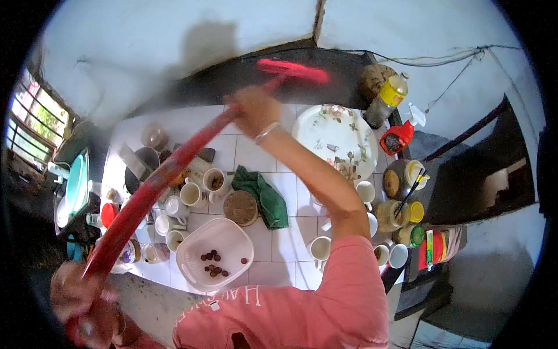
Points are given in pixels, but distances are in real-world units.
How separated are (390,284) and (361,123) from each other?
0.671 metres

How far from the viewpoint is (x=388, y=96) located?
1.628 ft

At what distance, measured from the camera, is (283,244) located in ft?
1.771

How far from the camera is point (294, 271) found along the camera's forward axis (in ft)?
1.675

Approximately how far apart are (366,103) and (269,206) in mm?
605

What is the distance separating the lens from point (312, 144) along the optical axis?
2.118 feet

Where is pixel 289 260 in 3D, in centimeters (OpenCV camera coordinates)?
(3.9, 27.9, 52.0)

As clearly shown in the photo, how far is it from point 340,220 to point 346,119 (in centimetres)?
53.2

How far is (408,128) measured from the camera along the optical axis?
1.620 feet

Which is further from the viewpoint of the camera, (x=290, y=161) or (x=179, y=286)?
(x=179, y=286)

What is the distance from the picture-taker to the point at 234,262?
0.509 meters

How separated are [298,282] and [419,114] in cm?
66.5

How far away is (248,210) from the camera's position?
504 millimetres

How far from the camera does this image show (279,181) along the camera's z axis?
609mm

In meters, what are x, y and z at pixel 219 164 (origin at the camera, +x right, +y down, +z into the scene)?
(-0.206, -0.028, 0.609)

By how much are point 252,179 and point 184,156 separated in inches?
16.10

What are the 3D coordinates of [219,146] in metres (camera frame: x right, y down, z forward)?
(-0.215, -0.098, 0.636)

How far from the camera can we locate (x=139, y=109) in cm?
60.0

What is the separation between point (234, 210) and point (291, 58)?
2.614 feet
